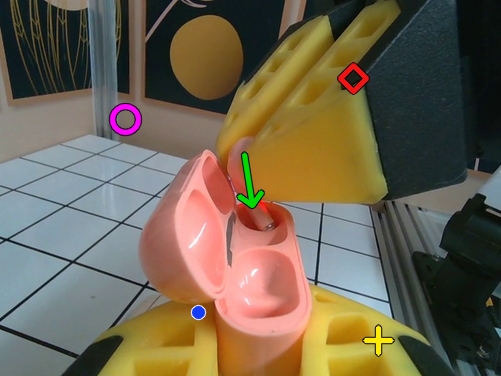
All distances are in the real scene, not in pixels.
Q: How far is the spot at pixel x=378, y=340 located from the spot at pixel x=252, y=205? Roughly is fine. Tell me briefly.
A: Best guess: 2 inches.
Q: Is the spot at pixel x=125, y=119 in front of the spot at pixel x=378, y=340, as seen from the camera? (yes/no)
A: No.
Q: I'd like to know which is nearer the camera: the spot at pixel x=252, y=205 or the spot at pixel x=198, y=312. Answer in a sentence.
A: It looks like the spot at pixel x=198, y=312 is nearer.
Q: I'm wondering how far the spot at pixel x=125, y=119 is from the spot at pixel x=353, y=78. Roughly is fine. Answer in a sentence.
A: My estimate is 33 inches.
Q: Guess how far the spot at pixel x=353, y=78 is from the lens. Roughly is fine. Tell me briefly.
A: Approximately 3 inches.
